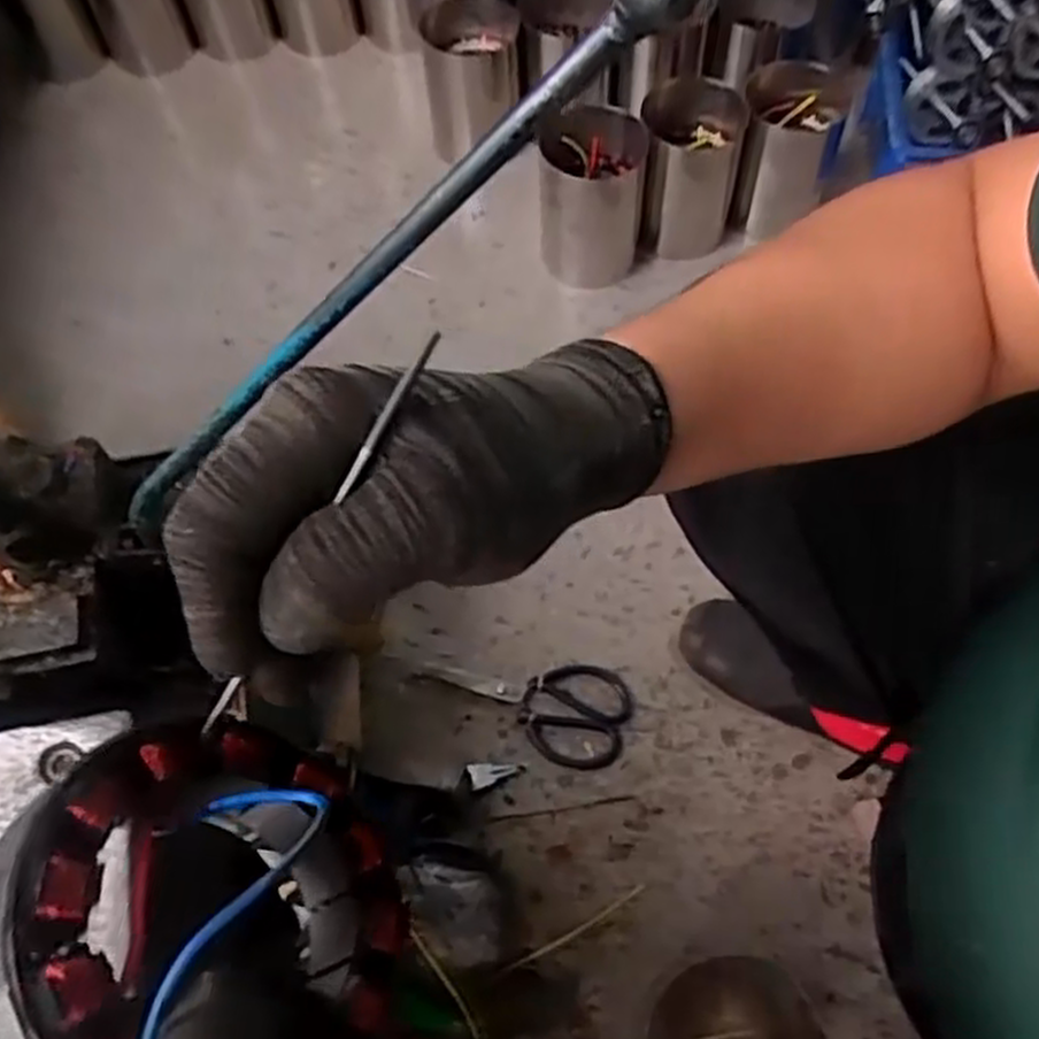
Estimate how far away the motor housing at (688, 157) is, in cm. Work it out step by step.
Edges: (694, 77), (694, 259)
True size ≈ 22.2 cm
Apparent size = 259 - 77 = 182 px
Focal length ≈ 910 px
Distance from the camera = focal length · true size / apparent size = 910 · 22.2 / 182 = 111.0 cm
